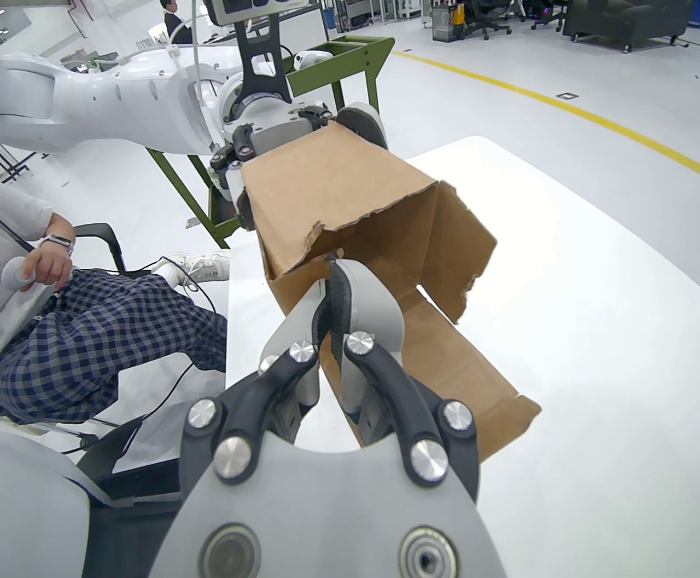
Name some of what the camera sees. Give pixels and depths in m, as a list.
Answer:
- carton (351, 186): 0.121 m

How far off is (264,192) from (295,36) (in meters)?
1.66

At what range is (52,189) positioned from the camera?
258.2cm

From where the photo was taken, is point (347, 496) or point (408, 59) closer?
point (347, 496)

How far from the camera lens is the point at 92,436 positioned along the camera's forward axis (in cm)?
89.9

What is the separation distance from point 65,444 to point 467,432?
154.2 cm

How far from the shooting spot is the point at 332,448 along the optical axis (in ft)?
0.92

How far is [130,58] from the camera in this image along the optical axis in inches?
10.69

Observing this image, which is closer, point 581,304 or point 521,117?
point 581,304

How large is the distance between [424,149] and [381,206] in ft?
6.05

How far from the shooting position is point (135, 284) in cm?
55.9

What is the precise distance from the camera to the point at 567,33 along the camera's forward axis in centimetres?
218.3

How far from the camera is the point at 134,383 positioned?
3.562 feet

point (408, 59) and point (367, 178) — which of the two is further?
point (408, 59)

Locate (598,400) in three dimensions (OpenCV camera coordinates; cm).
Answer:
(25.6, 11.8, 23.2)

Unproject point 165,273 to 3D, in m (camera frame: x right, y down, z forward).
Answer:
(-0.414, -0.016, 0.622)

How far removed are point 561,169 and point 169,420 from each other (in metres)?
1.92

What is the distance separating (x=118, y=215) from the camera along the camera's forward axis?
2008 millimetres
